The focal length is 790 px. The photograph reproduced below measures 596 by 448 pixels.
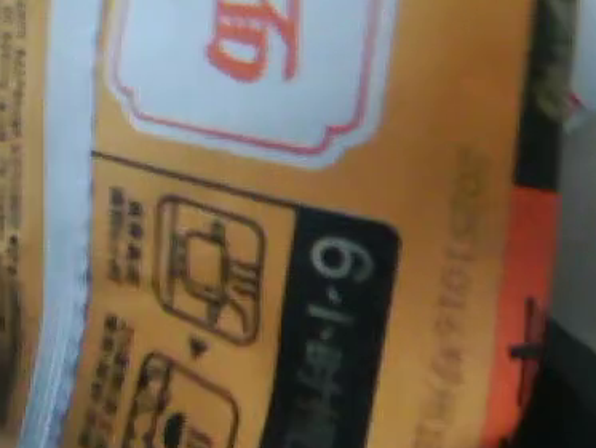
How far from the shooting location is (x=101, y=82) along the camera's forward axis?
0.355 ft

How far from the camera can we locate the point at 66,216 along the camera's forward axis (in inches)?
4.34

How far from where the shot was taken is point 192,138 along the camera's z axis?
0.100 meters

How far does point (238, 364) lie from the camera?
0.321 ft

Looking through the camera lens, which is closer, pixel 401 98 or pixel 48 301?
pixel 401 98

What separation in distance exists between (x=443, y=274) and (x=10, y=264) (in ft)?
0.207

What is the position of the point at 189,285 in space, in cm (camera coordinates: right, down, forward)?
(-1.4, 0.8, 10.0)

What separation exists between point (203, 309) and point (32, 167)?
3.6 centimetres

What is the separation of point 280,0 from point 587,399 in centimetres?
5.7

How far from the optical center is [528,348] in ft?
0.294

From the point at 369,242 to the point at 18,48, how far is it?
63mm

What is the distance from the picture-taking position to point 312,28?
0.308ft

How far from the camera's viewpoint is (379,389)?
9.1 cm

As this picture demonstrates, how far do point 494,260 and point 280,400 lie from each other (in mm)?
29

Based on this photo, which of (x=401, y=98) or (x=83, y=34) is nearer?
(x=401, y=98)

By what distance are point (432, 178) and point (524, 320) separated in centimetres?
1.8

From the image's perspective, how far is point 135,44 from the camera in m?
0.106

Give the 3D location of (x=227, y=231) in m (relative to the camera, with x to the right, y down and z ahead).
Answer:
(-0.009, 0.001, 0.098)

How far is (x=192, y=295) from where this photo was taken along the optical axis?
3.94 inches

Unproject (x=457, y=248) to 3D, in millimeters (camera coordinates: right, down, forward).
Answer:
(17, 3, 89)
